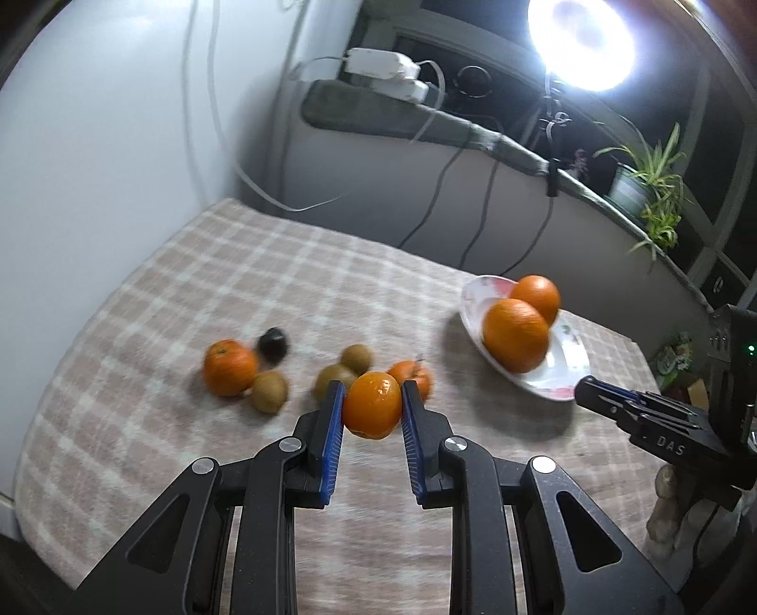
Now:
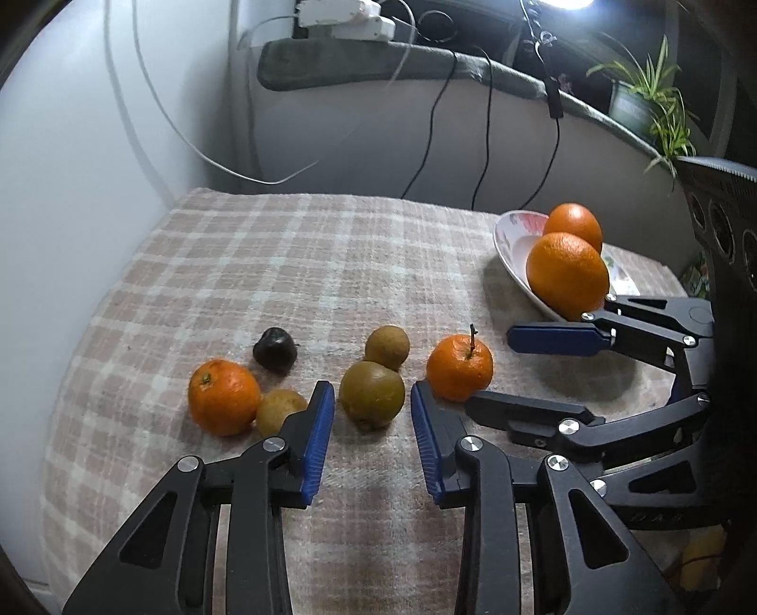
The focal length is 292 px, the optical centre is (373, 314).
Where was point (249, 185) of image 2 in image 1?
[271, 206]
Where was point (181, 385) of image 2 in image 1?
[196, 354]
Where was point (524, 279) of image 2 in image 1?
[478, 332]
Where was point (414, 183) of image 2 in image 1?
[413, 235]
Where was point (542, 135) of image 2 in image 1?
[535, 209]
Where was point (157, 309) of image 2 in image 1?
[183, 293]
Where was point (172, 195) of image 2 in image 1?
[207, 199]
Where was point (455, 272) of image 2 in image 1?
[424, 316]
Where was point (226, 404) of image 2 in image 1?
[233, 371]
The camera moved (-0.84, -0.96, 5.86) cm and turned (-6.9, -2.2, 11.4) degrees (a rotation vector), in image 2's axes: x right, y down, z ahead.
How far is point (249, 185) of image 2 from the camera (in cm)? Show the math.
Same point in image 1: (271, 206)
Lens distortion: too large to triangulate
Depth by eye ~ 44.2 cm
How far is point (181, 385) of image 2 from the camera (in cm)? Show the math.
Same point in image 1: (196, 354)
Lens distortion: too large to triangulate
Depth by eye ~ 14.2 cm
